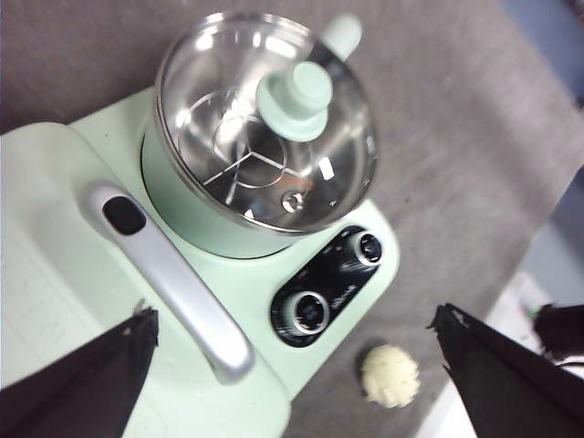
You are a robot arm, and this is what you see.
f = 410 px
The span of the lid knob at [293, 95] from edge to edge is 4 centimeters.
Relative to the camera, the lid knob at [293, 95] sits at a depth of 24 centimeters.
